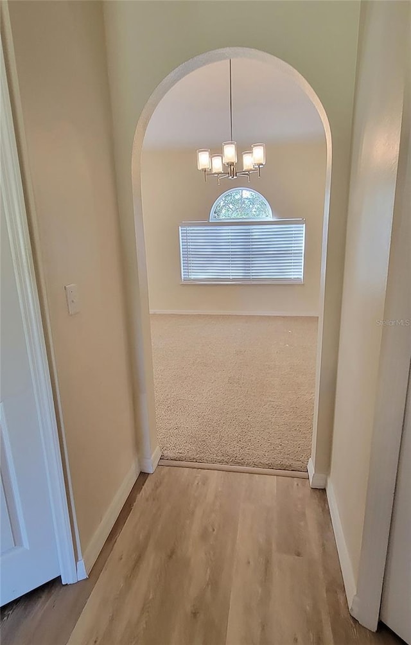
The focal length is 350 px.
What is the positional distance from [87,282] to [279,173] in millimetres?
4614

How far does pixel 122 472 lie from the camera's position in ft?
6.28

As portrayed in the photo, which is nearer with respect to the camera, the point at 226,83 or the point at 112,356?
the point at 112,356

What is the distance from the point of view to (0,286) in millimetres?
1132

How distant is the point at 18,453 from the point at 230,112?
12.9 feet

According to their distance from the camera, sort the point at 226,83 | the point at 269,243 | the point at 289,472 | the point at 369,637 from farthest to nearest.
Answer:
the point at 269,243 > the point at 226,83 > the point at 289,472 > the point at 369,637

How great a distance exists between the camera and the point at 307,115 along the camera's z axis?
13.2ft

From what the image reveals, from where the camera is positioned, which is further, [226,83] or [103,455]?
[226,83]

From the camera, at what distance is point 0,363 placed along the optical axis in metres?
1.18

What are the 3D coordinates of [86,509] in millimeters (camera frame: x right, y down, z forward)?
(-524, 820, 1526)

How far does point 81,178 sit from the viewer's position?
145 centimetres

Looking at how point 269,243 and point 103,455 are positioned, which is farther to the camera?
point 269,243

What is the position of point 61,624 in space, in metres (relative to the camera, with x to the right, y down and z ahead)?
(-0.54, 1.14, 1.31)

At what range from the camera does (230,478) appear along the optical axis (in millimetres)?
2070

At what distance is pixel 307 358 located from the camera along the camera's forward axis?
387 centimetres

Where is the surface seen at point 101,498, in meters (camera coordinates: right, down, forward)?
(-0.50, 0.84, 1.66)

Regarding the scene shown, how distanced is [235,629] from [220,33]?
2.40 meters

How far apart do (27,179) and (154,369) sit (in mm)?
2730

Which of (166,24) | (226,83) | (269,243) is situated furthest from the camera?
(269,243)

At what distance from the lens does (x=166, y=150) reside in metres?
5.49

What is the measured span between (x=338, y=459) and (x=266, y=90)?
327 cm

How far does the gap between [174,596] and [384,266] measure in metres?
1.49

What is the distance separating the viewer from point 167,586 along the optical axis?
4.72ft
